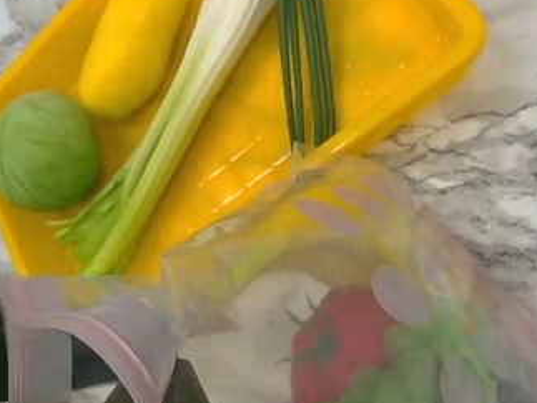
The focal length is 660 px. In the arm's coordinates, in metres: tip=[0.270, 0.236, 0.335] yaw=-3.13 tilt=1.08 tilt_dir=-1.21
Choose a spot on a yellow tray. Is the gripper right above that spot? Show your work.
Yellow tray: pixel (404, 24)
Where the gripper would land: (447, 358)
Offset right in the picture: about -0.013 m
Offset up in the picture: about 0.224 m
Picture right, in the arm's axes = (cos(yaw), sin(yaw)) = (cos(-3.13), sin(-3.13)) = (-1.000, -0.012)
Picture up, in the arm's axes = (-sin(yaw), cos(yaw)) = (0.012, -1.000)
Move = offset right * picture right + offset up * picture up = -0.013 * (-1.000, -0.012) + 0.224 * (0.012, -1.000) = (0.016, -0.224) m
Target = tip + move = (0.270, 0.236) + (0.016, -0.224) = (0.286, 0.012) m
Length of the move = sqrt(0.016^2 + (-0.224)^2) = 0.225 m
Lined up (within 0.02 m)? 0.225 >= 0.02, so no
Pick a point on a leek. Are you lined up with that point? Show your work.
Leek: pixel (105, 232)
Where the gripper would land: (447, 358)
Offset right in the picture: about -0.262 m
Offset up in the picture: about 0.106 m
Picture right, in the arm's axes = (cos(yaw), sin(yaw)) = (cos(-3.13), sin(-3.13)) = (-1.000, -0.012)
Picture up, in the arm's axes = (-sin(yaw), cos(yaw)) = (0.012, -1.000)
Move = offset right * picture right + offset up * picture up = -0.262 * (-1.000, -0.012) + 0.106 * (0.012, -1.000) = (0.263, -0.103) m
Target = tip + move = (0.270, 0.236) + (0.263, -0.103) = (0.533, 0.133) m
Length of the move = sqrt(0.263^2 + (-0.103)^2) = 0.282 m
Lined up (within 0.02 m)? 0.282 >= 0.02, so no
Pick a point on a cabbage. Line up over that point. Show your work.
Cabbage: pixel (42, 149)
Where the gripper would land: (447, 358)
Offset right in the picture: about -0.271 m
Offset up in the picture: about 0.162 m
Picture right, in the arm's axes = (cos(yaw), sin(yaw)) = (cos(-3.13), sin(-3.13)) = (-1.000, -0.012)
Picture up, in the arm's axes = (-sin(yaw), cos(yaw)) = (0.012, -1.000)
Move = offset right * picture right + offset up * picture up = -0.271 * (-1.000, -0.012) + 0.162 * (0.012, -1.000) = (0.273, -0.159) m
Target = tip + move = (0.270, 0.236) + (0.273, -0.159) = (0.543, 0.077) m
Length of the move = sqrt(0.273^2 + (-0.159)^2) = 0.316 m
Lined up before moving (within 0.02 m)? 0.316 >= 0.02, so no
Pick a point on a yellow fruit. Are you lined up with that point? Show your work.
Yellow fruit: pixel (130, 49)
Where the gripper would land: (447, 358)
Offset right in the picture: about -0.207 m
Offset up in the picture: about 0.236 m
Picture right, in the arm's axes = (cos(yaw), sin(yaw)) = (cos(-3.13), sin(-3.13)) = (-1.000, -0.012)
Picture up, in the arm's axes = (-sin(yaw), cos(yaw)) = (0.012, -1.000)
Move = offset right * picture right + offset up * picture up = -0.207 * (-1.000, -0.012) + 0.236 * (0.012, -1.000) = (0.210, -0.234) m
Target = tip + move = (0.270, 0.236) + (0.210, -0.234) = (0.480, 0.002) m
Length of the move = sqrt(0.210^2 + (-0.234)^2) = 0.314 m
Lined up (within 0.02 m)? 0.314 >= 0.02, so no
